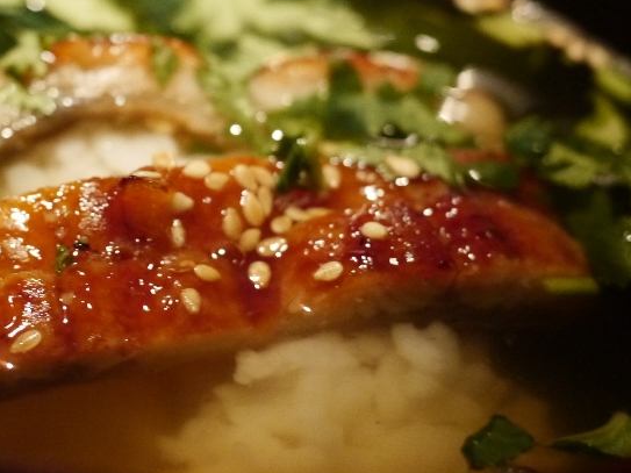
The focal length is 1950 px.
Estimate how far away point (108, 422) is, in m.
0.174
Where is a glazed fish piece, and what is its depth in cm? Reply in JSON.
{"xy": [178, 276], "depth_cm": 17.8}
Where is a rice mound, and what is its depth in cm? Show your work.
Position in the image: (346, 414)
Edge pixels: (162, 448), (537, 400)
Apparent span = sqrt((537 - 162)^2 + (448 - 400)^2) = 378 px
Actual span ≈ 3.4 cm
Depth = focal length * actual span / apparent span = 1950 * 3.4 / 378 = 17.5 cm
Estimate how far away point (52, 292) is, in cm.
17.5
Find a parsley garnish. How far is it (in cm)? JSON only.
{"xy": [616, 438], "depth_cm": 17.3}
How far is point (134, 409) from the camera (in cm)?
17.6
